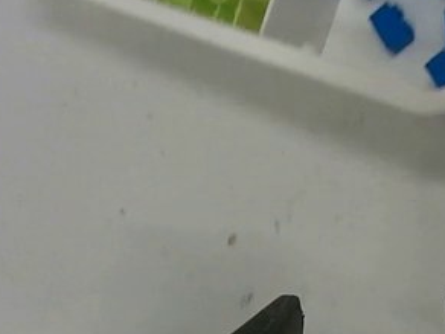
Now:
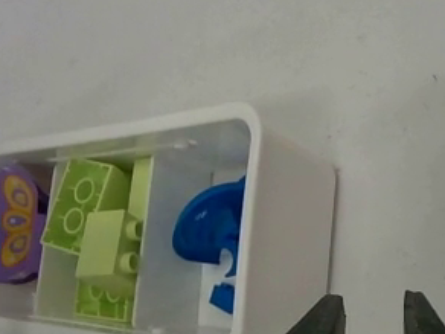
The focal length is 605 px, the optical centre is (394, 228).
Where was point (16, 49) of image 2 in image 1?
out of view
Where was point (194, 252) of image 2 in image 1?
out of view
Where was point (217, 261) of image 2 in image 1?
out of view
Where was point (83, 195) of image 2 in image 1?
out of view
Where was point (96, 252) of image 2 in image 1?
out of view
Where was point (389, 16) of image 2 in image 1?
out of view
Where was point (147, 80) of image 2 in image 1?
out of view
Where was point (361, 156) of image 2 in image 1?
out of view
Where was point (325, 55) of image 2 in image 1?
out of view
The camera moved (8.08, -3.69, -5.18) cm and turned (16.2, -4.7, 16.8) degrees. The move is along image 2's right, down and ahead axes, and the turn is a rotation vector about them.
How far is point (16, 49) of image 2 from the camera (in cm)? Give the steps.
Match in image 1: out of view, so can't triangulate
Depth ≈ 46.6 cm
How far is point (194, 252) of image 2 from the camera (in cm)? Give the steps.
Match in image 1: out of view, so can't triangulate
Depth ≈ 27.8 cm
